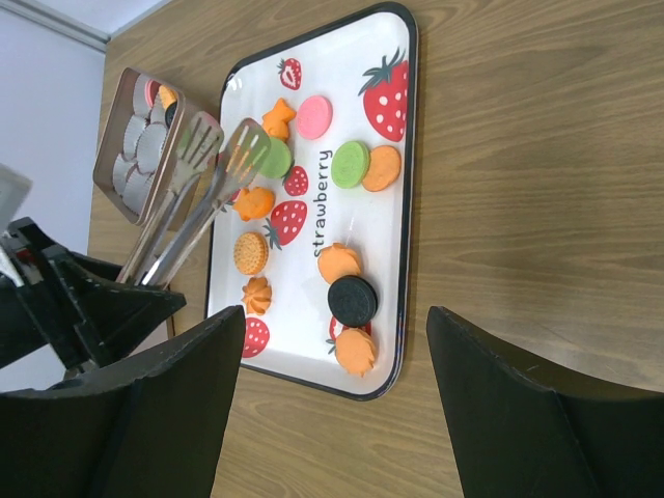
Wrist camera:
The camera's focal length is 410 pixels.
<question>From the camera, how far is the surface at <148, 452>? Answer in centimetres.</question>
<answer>7.3 cm.</answer>
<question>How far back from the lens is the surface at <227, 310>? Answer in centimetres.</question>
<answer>13.4 cm.</answer>
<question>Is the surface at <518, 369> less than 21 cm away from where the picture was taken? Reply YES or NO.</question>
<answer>YES.</answer>
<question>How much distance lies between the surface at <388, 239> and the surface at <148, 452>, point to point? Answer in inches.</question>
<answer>11.7 in.</answer>
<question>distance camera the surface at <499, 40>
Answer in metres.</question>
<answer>0.315 m.</answer>
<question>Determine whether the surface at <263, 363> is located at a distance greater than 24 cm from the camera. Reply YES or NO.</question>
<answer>YES.</answer>
